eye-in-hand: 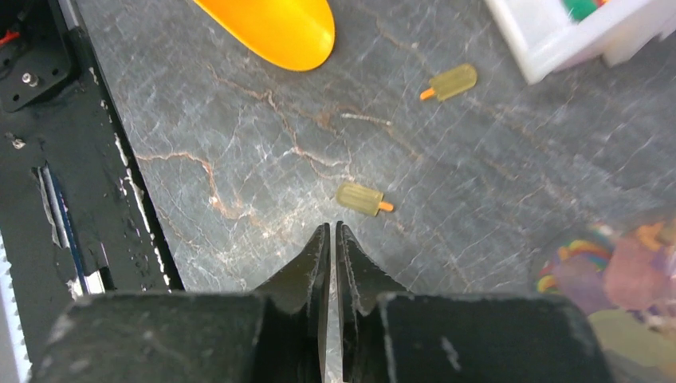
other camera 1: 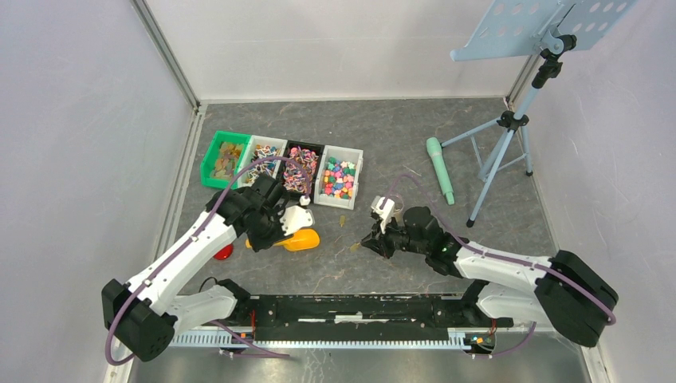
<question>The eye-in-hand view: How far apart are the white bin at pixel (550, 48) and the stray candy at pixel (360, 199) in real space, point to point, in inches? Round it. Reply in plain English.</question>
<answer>Measured in 3D, the distance from the white bin at pixel (550, 48) to the stray candy at pixel (360, 199) is 5 inches.</answer>
